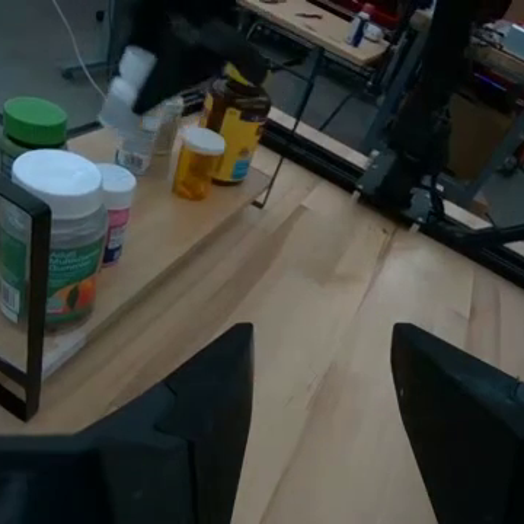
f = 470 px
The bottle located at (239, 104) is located 0.441 m from the end effector's fingertips.
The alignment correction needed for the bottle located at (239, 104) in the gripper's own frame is 0.061 m left and 0.047 m up.
